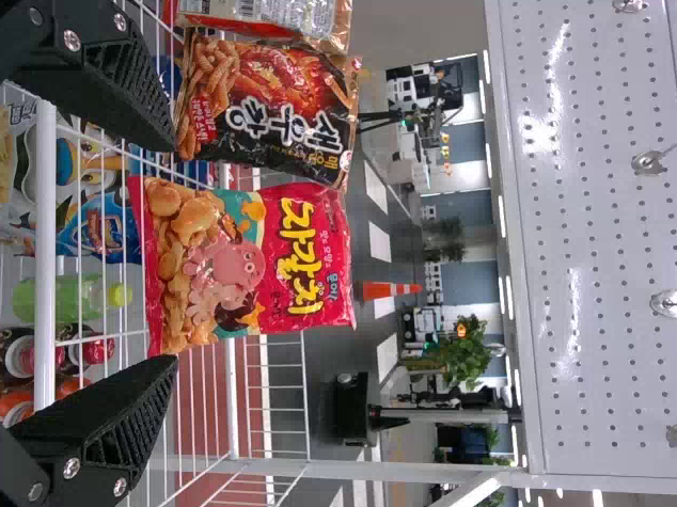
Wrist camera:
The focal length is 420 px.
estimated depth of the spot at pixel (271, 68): 48.0 centimeters
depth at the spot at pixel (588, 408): 42.1 centimeters
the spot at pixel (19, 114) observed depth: 49.4 centimeters
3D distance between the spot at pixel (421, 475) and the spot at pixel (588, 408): 18.8 centimeters
